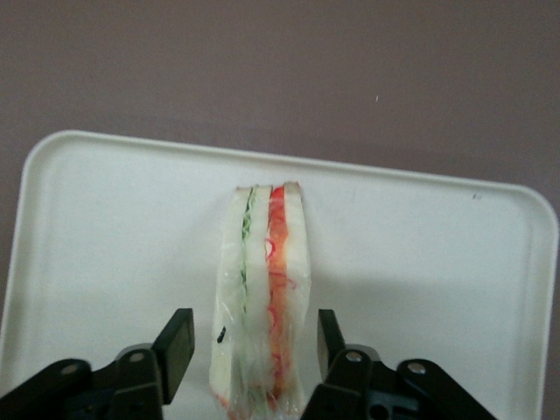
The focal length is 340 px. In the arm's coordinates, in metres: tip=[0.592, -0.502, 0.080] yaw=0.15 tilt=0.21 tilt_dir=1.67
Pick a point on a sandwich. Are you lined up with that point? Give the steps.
Sandwich: pixel (262, 298)
Going straight down, the gripper lands at: (260, 308)
Gap right in the image ~ 0.002 m
Gap up in the image ~ 0.005 m
Image right, in the arm's axes = (cos(yaw), sin(yaw)) = (cos(0.15), sin(0.15)) = (0.989, 0.149)
Image up, in the arm's axes = (-sin(yaw), cos(yaw)) = (-0.149, 0.989)
Move = gap right * image right + gap up * image up = 0.002 * (0.989, 0.149) + 0.005 * (-0.149, 0.989) = (0.001, 0.005) m
New position = tip + move = (0.592, -0.502) + (0.001, 0.005) = (0.593, -0.497) m
Distance to move = sqrt(0.001**2 + 0.005**2) = 0.005 m
Lined up (within 0.02 m)? 0.005 < 0.02, so yes
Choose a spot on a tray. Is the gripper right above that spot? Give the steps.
Tray: pixel (114, 227)
Going straight down, the gripper lands at: (260, 308)
Gap right in the image ~ -0.108 m
Gap up in the image ~ 0.048 m
Image right, in the arm's axes = (cos(yaw), sin(yaw)) = (cos(0.15), sin(0.15)) = (0.989, 0.149)
Image up, in the arm's axes = (-sin(yaw), cos(yaw)) = (-0.149, 0.989)
Move = gap right * image right + gap up * image up = -0.108 * (0.989, 0.149) + 0.048 * (-0.149, 0.989) = (-0.114, 0.031) m
New position = tip + move = (0.592, -0.502) + (-0.114, 0.031) = (0.478, -0.471) m
Distance to move = sqrt((-0.114)**2 + 0.031**2) = 0.118 m
Lined up (within 0.02 m)? 0.118 >= 0.02, so no
